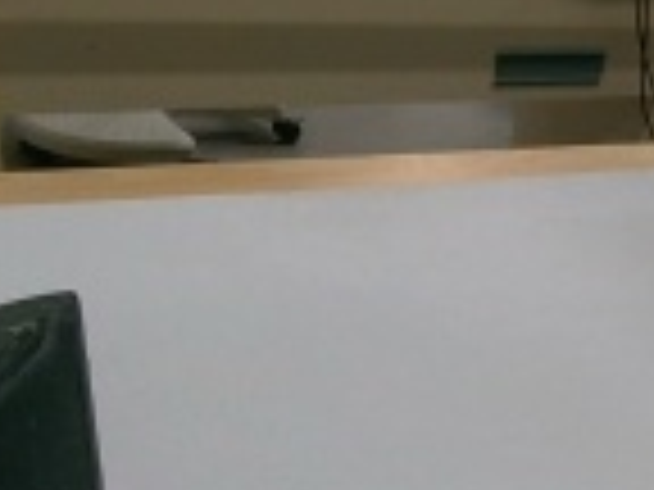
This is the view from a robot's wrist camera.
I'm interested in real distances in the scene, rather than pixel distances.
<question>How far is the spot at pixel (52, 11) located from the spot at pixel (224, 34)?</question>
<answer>24.1 centimeters</answer>
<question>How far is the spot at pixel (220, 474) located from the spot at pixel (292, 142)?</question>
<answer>200.4 centimeters</answer>
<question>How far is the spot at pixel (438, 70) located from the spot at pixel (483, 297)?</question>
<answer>128.6 centimeters</answer>
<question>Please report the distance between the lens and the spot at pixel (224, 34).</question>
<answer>151.4 centimeters</answer>
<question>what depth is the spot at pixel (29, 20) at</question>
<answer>143.0 centimeters</answer>
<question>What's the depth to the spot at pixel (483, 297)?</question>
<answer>39.2 centimeters</answer>
